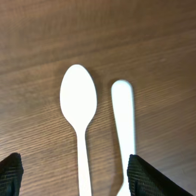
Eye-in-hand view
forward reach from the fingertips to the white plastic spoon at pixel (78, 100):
90 mm
